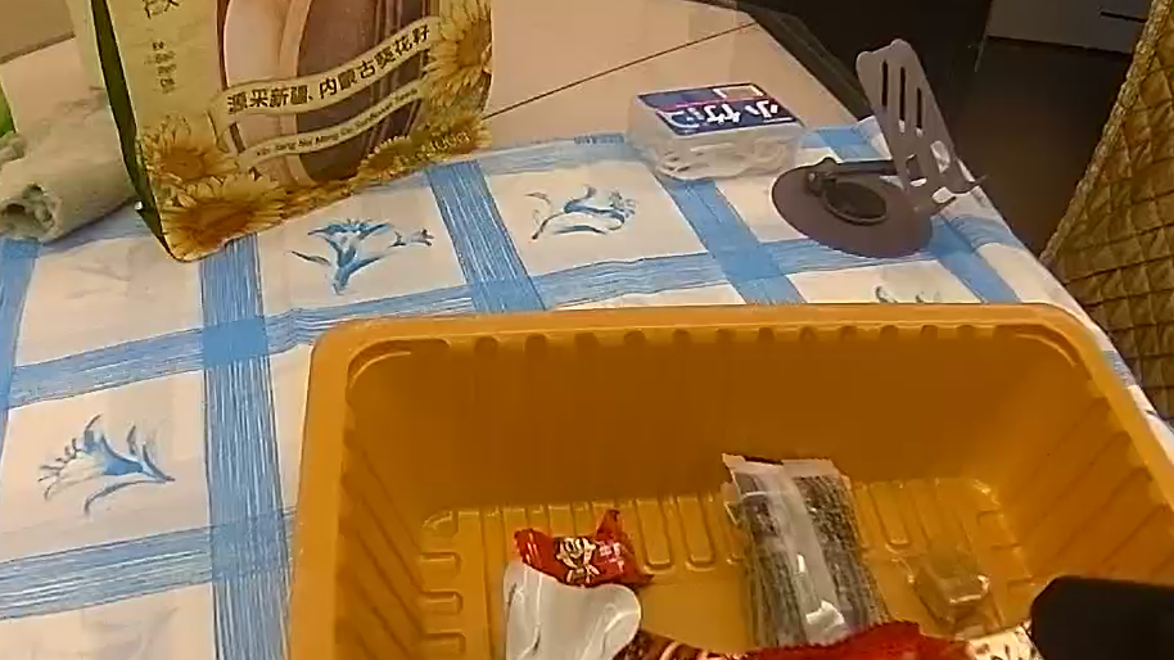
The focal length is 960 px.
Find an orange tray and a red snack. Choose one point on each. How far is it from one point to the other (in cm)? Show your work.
Orange tray: pixel (976, 429), depth ≈ 34.0 cm
Red snack: pixel (585, 561), depth ≈ 30.0 cm
Offset in the image plane ≈ 15.8 cm
Depth offset = 34.0 - 30.0 = 4.0 cm
Distance = sqrt(offset in the image plane^2 + depth offset^2) = sqrt(15.8^2 + 4.0^2) = 16.3 cm
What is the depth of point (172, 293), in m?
0.416
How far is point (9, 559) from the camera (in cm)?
31.2
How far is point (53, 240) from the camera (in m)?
0.441
